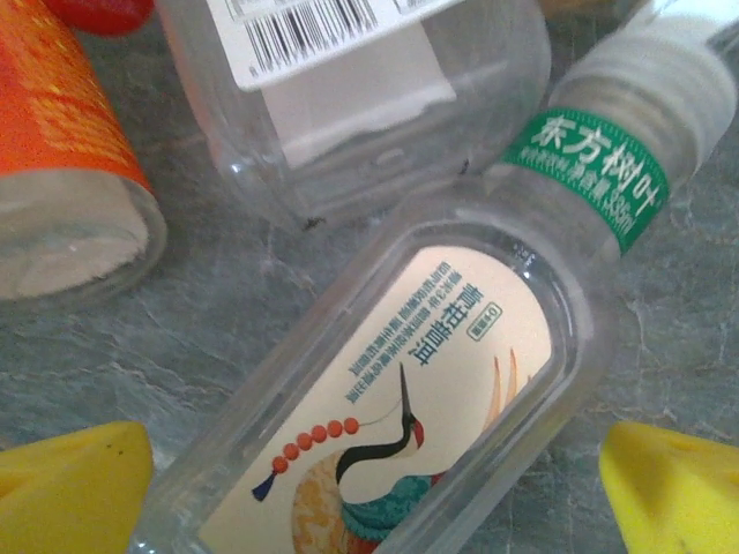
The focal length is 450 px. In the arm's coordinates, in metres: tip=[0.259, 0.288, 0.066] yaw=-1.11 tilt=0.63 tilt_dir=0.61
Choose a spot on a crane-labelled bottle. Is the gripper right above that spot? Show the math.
Crane-labelled bottle: pixel (381, 381)
Spot straight below the gripper: (375, 442)
Offset right in the picture ≈ 0.002 m
Offset up in the picture ≈ 0.013 m
Picture right, in the arm's axes = (cos(yaw), sin(yaw)) = (cos(-1.11), sin(-1.11)) = (0.445, -0.896)
Picture up, in the arm's axes = (-sin(yaw), cos(yaw)) = (0.896, 0.445)
Move = offset right × picture right + offset up × picture up = 0.002 × (0.445, -0.896) + 0.013 × (0.896, 0.445) = (0.013, 0.004) m
New position = tip + move = (0.259, 0.288) + (0.013, 0.004) = (0.272, 0.292) m
Distance to move = √(0.013² + 0.004²) = 0.014 m
Lined up (within 0.02 m)? 0.014 < 0.02, so yes
